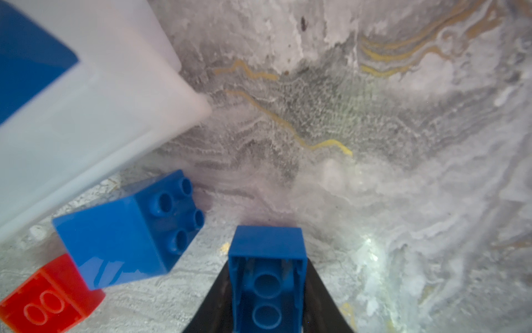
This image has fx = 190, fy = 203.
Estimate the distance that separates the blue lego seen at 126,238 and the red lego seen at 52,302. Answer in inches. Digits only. 3.1
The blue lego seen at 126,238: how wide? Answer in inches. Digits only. 1.2
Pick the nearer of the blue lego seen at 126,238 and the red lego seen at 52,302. blue lego
